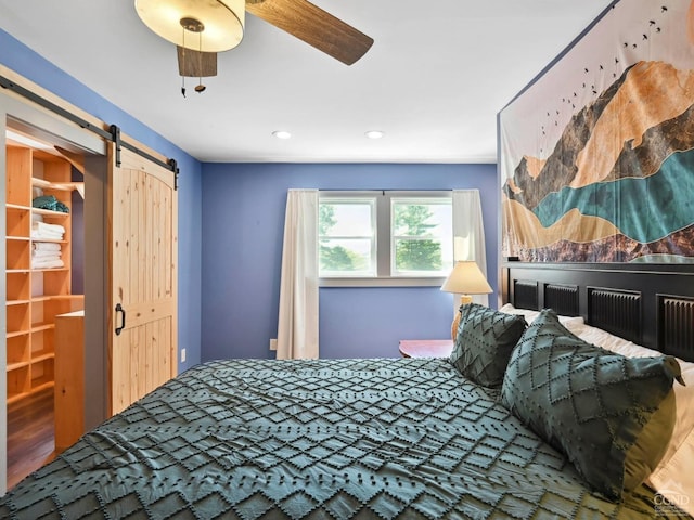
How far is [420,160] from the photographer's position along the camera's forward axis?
4.05m

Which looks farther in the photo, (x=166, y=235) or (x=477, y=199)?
(x=477, y=199)

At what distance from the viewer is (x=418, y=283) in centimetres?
406

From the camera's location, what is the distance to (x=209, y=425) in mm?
1304

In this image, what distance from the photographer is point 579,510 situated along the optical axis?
2.77ft

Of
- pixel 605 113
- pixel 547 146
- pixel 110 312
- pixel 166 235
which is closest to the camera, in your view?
pixel 605 113

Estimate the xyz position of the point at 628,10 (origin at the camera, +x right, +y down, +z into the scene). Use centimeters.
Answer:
(109, -97, 141)

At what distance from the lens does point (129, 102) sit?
255cm

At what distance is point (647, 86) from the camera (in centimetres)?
130

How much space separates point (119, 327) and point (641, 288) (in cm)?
291

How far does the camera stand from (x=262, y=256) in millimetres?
4105

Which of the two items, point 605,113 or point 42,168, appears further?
point 42,168

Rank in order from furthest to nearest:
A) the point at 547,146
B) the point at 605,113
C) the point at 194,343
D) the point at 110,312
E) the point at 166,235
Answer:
the point at 194,343
the point at 166,235
the point at 110,312
the point at 547,146
the point at 605,113

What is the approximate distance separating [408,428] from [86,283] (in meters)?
2.32

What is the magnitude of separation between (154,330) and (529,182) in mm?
3000

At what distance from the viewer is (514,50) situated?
192 cm

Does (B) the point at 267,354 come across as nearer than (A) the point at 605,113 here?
No

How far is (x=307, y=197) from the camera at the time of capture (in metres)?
4.03

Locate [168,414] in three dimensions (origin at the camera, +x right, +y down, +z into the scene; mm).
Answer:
(-683, 592, 1397)

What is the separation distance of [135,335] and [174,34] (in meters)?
2.23

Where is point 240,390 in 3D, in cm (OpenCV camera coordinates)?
(-48, 59, 165)

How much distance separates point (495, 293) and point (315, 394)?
312 cm

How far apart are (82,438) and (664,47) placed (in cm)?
237
